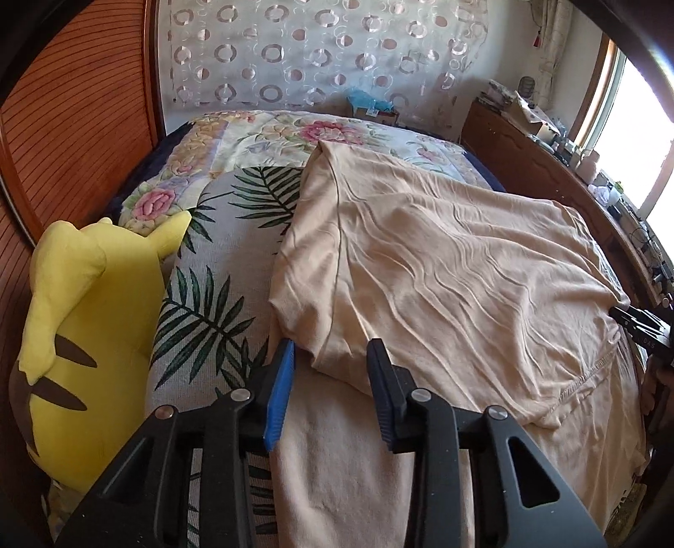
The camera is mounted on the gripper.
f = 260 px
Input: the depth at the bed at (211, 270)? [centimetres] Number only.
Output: 15.4
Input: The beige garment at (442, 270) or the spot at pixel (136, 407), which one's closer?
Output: beige garment at (442, 270)
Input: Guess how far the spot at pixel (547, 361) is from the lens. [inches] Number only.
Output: 5.8
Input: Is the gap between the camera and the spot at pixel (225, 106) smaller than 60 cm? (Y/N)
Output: N
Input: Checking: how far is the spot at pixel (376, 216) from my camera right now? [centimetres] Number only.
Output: 18.8
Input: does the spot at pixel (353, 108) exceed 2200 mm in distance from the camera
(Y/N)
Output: N
